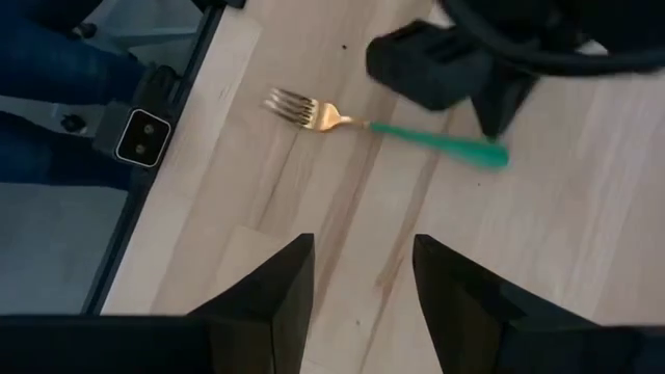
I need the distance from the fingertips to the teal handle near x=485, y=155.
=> Approx. 19.4 cm.
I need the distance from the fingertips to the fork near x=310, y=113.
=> Approx. 20.3 cm.
